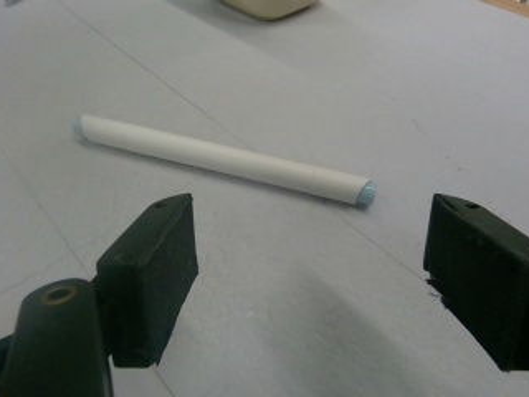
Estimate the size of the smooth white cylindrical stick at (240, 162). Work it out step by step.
True size ≈ 14.5 cm
Edges: (75, 124), (374, 194)
Size in pixels = √((374 - 75)² + (194 - 124)²) = 307 px
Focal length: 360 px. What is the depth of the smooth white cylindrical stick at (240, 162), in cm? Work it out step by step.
Depth = focal length · true size / size in pixels = 360 · 14.5 / 307 = 17.0 cm
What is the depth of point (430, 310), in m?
0.135
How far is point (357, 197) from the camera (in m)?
0.158
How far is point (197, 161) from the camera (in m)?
0.168
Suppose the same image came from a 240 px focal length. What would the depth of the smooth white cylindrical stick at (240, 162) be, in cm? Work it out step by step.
Depth = focal length · true size / size in pixels = 240 · 14.5 / 307 = 11.3 cm
